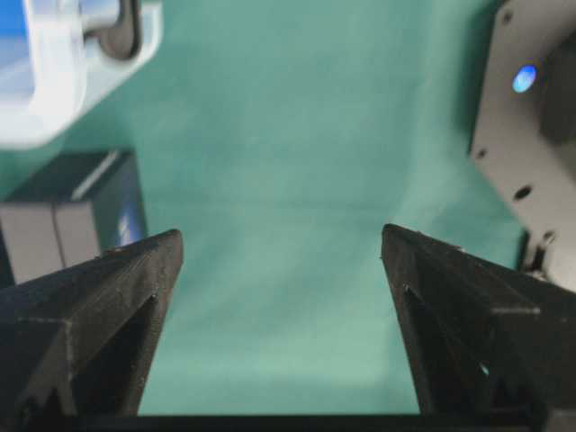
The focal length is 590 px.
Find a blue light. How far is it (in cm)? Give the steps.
Pixel: (525, 80)
Opposite edges: (517, 91), (533, 66)
Size in the image = √((533 − 517)² + (91 − 66)²) = 30 px
True size ≈ 1.7 cm
Distance = focal length × true size ÷ size in the image = 590 × 1.7 ÷ 30 = 33.4 cm
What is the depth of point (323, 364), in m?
0.46
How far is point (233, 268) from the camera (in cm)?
42.4
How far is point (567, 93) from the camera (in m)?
0.34
